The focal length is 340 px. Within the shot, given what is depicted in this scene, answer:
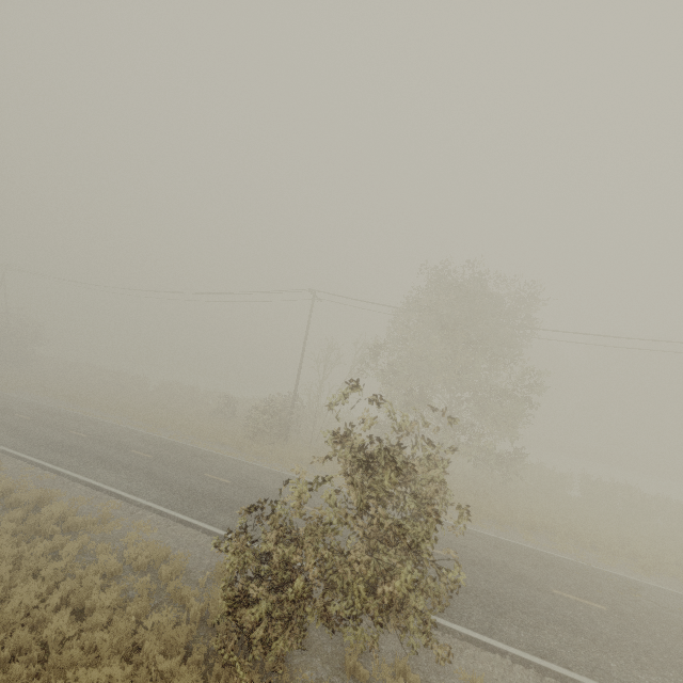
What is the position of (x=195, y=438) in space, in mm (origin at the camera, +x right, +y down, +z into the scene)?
(-10264, 6805, 24062)

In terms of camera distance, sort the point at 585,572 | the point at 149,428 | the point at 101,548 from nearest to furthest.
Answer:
the point at 101,548, the point at 585,572, the point at 149,428

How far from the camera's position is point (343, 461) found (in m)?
7.54

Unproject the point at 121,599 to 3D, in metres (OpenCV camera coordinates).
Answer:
(-5.40, 6.32, 8.38)

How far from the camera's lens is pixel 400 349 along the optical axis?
25.1m

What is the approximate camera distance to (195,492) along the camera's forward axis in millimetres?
14703

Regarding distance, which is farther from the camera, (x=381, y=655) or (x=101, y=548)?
(x=101, y=548)

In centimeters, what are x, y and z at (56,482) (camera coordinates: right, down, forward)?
(-1175, 582, 1405)

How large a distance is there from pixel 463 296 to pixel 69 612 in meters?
20.2

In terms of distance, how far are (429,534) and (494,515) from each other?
45.3 ft

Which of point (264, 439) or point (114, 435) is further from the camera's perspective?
point (264, 439)

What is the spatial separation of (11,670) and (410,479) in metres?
8.11

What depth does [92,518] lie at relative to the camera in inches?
469

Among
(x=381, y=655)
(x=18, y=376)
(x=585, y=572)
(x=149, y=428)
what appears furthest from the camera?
(x=18, y=376)

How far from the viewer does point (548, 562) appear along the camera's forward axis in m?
13.5

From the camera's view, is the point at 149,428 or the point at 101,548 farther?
the point at 149,428

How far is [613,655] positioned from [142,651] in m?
11.6

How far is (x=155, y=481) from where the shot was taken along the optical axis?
596 inches

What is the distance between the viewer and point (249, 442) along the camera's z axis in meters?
23.8

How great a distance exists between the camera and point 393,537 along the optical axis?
6316 millimetres

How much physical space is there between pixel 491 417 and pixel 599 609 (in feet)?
32.4
